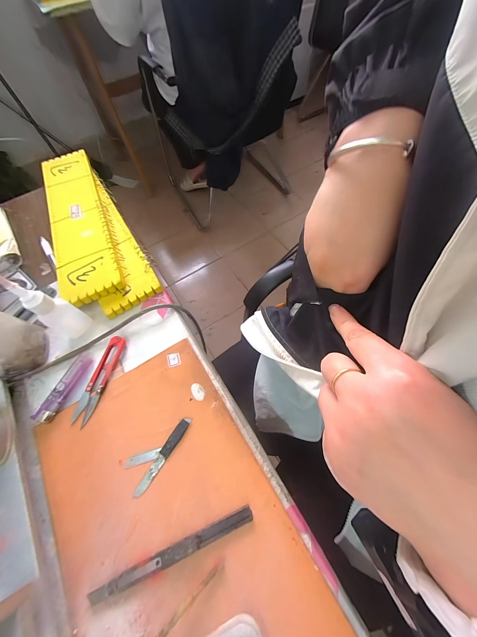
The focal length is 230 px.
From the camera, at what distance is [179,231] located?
130.8 cm

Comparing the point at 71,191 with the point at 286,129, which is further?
the point at 286,129

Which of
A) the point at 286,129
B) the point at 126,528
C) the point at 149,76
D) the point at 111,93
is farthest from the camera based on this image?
the point at 286,129

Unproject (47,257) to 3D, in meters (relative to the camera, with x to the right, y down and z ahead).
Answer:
(-0.294, -0.094, 0.359)

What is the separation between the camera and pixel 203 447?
235 mm

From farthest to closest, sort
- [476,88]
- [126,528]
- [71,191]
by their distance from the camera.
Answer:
[71,191] → [126,528] → [476,88]

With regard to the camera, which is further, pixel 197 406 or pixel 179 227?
pixel 179 227

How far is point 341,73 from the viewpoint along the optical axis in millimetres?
188

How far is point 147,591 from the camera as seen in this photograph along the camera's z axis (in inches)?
7.63

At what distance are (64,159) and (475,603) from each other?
691mm

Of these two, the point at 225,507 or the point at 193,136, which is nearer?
the point at 225,507

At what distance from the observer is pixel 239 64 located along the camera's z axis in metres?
0.81

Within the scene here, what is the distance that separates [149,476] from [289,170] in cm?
167.4

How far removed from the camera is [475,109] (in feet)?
0.40

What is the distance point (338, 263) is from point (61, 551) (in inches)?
13.65

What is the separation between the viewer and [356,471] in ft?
0.42

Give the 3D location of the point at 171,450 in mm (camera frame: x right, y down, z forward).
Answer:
(-67, 132, 233)

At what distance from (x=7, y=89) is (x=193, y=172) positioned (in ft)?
3.01

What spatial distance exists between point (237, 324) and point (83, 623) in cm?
90.4

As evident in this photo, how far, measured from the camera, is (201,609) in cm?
18.3

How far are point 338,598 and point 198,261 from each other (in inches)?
46.93

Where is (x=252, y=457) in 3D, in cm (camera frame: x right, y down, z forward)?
(1.4, 13.5, 22.8)

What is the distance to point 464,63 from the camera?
0.12m
